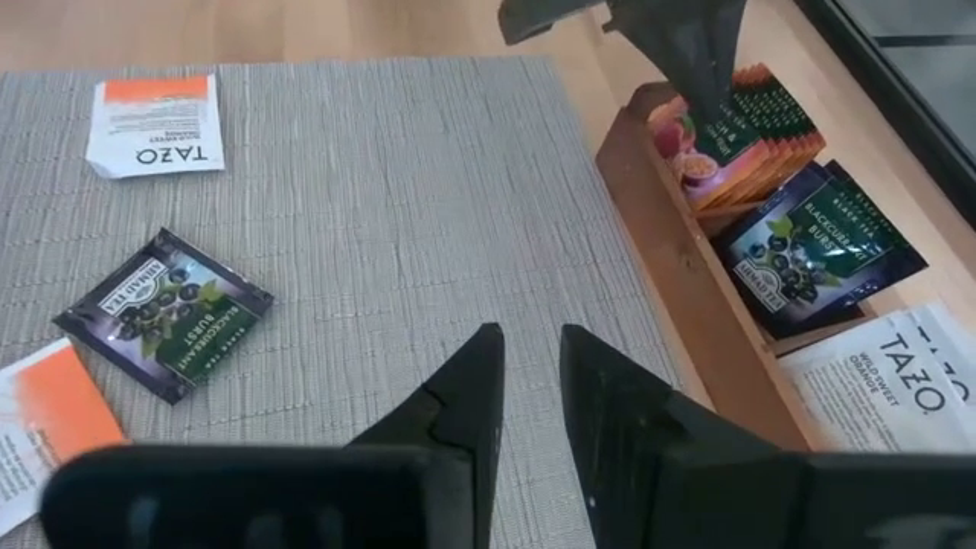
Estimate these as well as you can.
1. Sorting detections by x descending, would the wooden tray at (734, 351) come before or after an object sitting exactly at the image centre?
Before
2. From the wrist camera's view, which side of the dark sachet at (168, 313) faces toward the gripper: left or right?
Right
